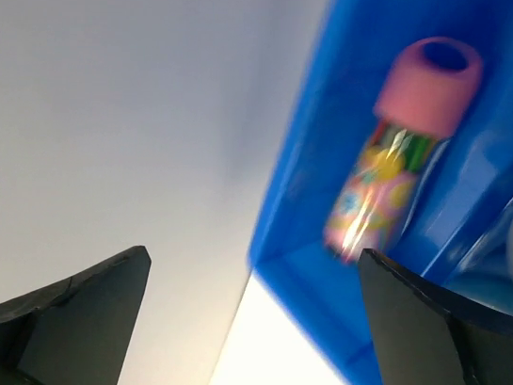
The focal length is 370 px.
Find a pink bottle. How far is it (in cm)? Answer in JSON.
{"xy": [432, 82], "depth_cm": 17.1}
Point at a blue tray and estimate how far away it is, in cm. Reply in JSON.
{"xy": [507, 132], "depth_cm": 18.4}
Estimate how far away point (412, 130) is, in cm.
18.5
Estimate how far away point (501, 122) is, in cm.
18.6
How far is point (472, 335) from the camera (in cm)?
6.8
